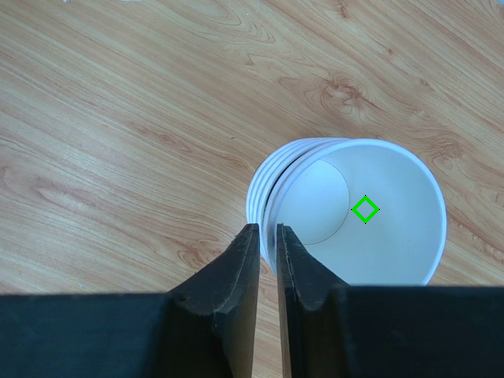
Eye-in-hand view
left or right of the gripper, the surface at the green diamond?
right
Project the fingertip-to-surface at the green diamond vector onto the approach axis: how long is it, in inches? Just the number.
1.9
